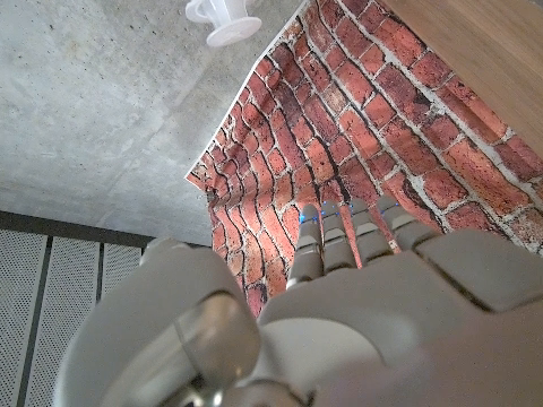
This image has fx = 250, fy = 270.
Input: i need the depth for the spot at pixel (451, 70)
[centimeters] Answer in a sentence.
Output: The z-distance from the camera to the spot at pixel (451, 70) is 55.2 cm.
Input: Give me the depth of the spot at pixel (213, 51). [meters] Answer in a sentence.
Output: The spot at pixel (213, 51) sits 0.890 m from the camera.
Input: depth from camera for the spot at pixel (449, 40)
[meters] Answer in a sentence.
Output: From where the picture was taken, the spot at pixel (449, 40) is about 0.464 m away.
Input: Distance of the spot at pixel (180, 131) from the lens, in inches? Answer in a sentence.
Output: The distance between the lens and the spot at pixel (180, 131) is 43.4 in.
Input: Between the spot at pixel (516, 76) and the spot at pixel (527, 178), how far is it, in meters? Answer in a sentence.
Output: Between the spot at pixel (527, 178) and the spot at pixel (516, 76), the distance is 0.178 m.
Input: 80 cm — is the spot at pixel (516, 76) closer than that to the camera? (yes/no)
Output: Yes
